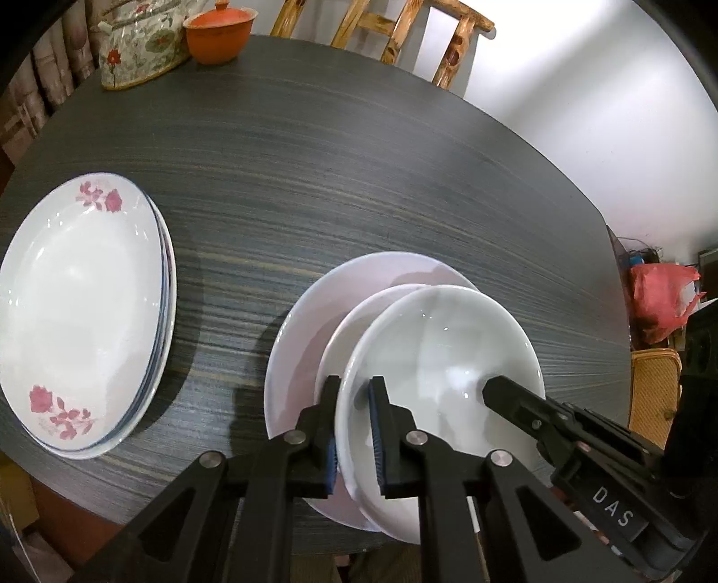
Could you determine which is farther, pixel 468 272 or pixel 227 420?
pixel 468 272

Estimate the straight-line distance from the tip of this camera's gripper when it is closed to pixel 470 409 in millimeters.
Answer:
71

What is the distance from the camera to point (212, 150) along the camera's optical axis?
7.11 inches

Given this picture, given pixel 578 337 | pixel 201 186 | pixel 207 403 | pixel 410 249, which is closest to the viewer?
pixel 207 403

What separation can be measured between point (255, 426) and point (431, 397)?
10.8 centimetres

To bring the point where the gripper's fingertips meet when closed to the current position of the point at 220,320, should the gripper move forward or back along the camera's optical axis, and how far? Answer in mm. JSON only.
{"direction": "forward", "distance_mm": 29}

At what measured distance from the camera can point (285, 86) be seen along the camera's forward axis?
222mm

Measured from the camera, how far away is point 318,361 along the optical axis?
0.117 meters

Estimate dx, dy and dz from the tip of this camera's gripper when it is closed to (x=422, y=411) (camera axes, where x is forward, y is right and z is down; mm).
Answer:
(6, 37, 20)

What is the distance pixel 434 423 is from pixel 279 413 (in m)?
0.084

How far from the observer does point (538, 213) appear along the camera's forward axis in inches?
12.84

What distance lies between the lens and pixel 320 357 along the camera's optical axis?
118mm

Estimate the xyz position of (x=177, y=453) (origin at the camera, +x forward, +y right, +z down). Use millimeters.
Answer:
(130, -111, 91)

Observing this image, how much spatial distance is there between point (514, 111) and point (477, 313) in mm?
707

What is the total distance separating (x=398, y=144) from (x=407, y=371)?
237mm

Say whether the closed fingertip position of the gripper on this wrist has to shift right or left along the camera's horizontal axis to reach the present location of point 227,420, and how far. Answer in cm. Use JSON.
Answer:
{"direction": "left", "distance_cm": 7.8}

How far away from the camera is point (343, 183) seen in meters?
0.214

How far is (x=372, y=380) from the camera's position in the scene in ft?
0.356

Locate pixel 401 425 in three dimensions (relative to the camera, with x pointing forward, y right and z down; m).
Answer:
(0.085, 0.016, 0.039)

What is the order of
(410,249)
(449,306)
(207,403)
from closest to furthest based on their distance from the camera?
(449,306)
(207,403)
(410,249)

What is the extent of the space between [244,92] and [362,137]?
5.47 inches

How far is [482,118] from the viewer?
0.347 m

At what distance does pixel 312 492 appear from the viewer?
63 millimetres

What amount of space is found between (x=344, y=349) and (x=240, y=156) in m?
0.182

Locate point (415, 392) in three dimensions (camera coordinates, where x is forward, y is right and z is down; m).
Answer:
(0.136, 0.032, 0.043)

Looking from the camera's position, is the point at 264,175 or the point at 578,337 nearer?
the point at 264,175

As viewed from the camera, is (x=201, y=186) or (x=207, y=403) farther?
(x=201, y=186)
